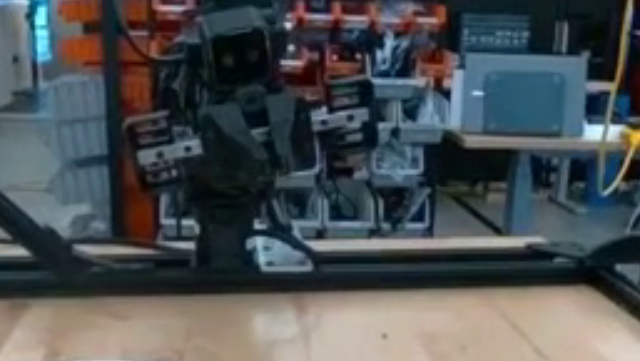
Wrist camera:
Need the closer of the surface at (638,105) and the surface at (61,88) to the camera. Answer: the surface at (61,88)
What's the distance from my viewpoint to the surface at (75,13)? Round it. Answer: 255 cm
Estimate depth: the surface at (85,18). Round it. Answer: 253 cm
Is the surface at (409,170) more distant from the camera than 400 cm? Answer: no
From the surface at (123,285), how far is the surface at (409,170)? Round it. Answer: 154 cm
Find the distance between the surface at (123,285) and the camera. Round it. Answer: 74 cm
